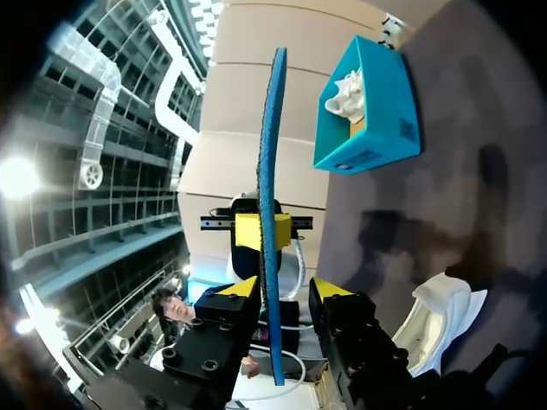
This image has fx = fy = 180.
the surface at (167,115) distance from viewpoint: 404 centimetres.
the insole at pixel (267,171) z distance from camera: 9 centimetres.
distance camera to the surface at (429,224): 24 centimetres.
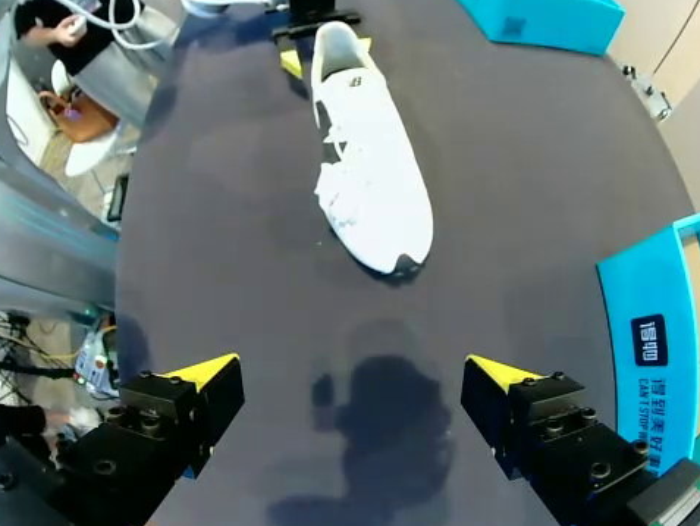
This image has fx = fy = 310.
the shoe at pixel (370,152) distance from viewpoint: 28 centimetres.
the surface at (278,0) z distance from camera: 35 centimetres.
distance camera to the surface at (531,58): 38 centimetres.
